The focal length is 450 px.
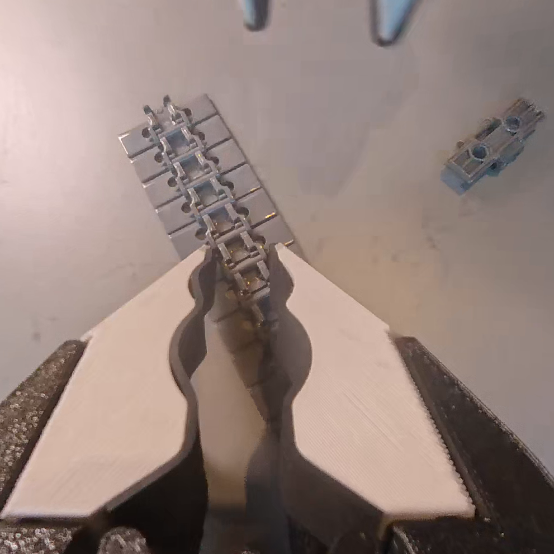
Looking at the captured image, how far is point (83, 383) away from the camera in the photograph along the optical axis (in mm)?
81

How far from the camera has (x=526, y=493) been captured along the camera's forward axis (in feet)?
0.221

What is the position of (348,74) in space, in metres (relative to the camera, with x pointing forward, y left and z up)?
(0.181, -0.027, 0.078)

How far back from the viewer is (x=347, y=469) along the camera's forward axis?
0.225 feet

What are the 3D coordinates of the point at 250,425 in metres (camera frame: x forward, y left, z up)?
(0.141, 0.009, -0.048)

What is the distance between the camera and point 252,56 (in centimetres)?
18.5

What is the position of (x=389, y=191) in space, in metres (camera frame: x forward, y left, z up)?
(0.165, -0.039, 0.030)

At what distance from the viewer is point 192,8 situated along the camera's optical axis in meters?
0.193

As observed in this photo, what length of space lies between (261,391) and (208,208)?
0.218 feet

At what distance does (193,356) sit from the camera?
0.322ft

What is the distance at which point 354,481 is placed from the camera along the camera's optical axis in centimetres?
6.7

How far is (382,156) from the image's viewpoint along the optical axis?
170 mm

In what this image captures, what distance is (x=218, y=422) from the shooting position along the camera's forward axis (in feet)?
0.464
